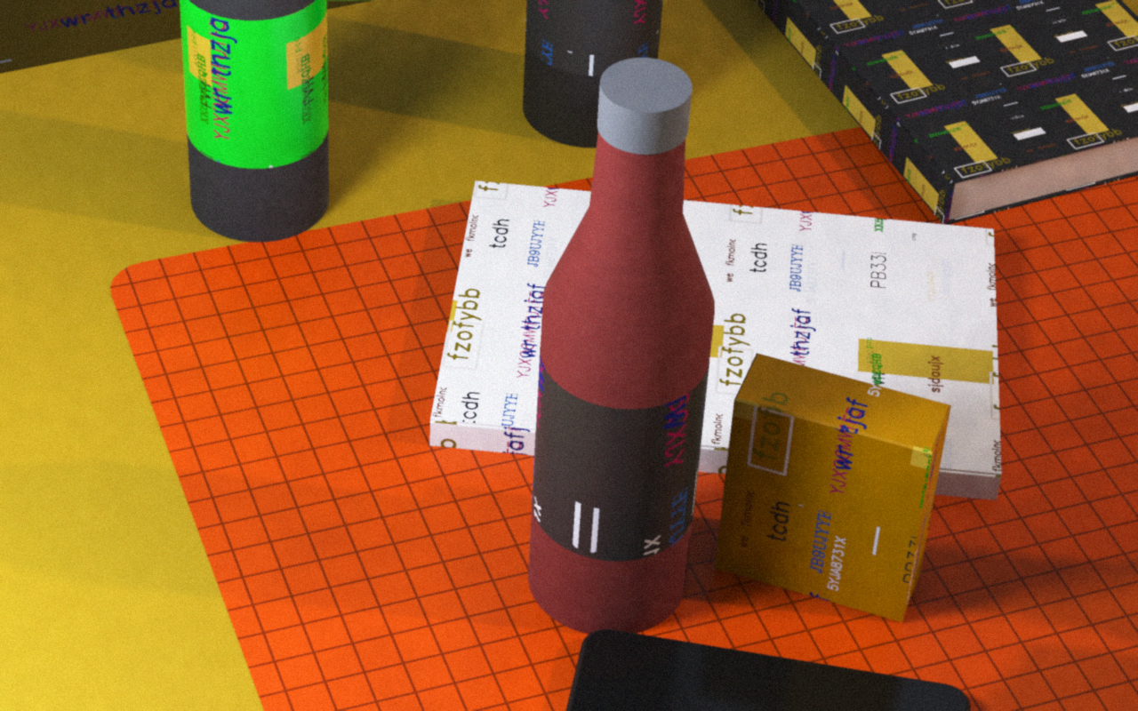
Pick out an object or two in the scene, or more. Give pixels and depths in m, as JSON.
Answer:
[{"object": "bottle", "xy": [623, 372], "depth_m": 0.969}]

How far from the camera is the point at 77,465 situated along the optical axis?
1112 millimetres

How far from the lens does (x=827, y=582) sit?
106.8 cm

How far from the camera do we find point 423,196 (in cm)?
124.7

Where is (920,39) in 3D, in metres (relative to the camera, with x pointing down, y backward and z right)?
(-0.145, -1.311, 0.162)

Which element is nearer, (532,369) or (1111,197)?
(532,369)

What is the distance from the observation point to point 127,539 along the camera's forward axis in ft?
3.554

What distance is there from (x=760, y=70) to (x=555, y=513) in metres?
0.369

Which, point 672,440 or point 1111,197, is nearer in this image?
point 672,440

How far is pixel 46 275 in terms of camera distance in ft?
3.922

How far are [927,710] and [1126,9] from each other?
44.6cm

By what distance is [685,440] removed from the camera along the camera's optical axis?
1004mm

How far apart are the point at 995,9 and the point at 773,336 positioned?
25.4 cm

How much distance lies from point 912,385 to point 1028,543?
8.5 centimetres

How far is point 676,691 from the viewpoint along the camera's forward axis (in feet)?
3.369

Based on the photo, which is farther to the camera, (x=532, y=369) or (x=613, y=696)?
(x=532, y=369)

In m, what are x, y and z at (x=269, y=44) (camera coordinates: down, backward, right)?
(-0.126, -1.151, -0.121)

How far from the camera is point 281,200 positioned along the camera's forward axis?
1206 millimetres
